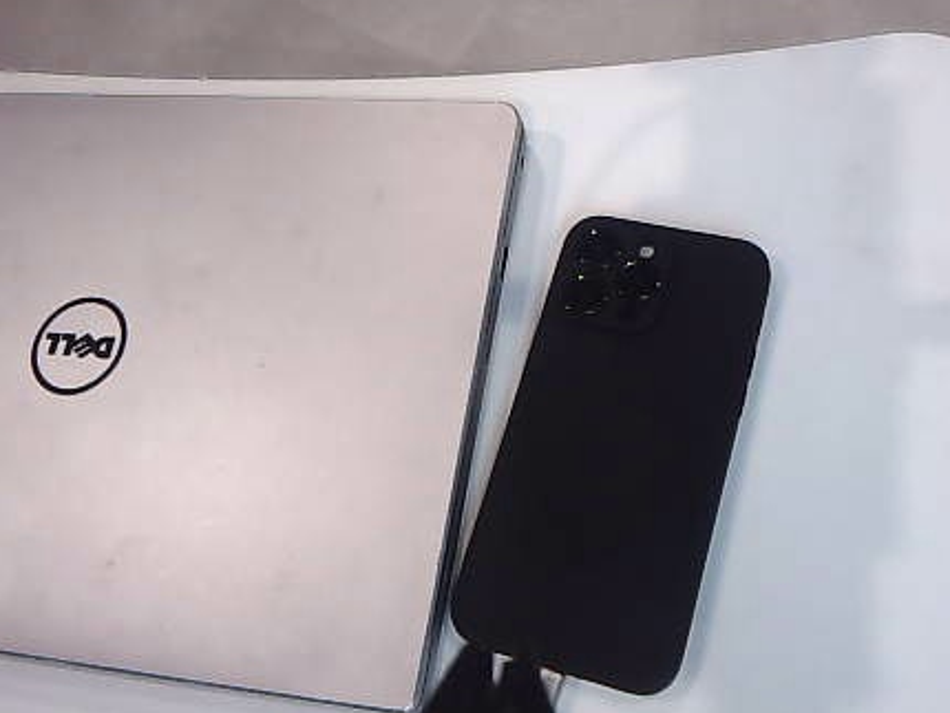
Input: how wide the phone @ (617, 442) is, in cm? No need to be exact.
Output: 8 cm
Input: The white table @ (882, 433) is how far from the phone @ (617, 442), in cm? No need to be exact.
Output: 9 cm
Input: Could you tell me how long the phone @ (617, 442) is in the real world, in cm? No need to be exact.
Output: 16 cm
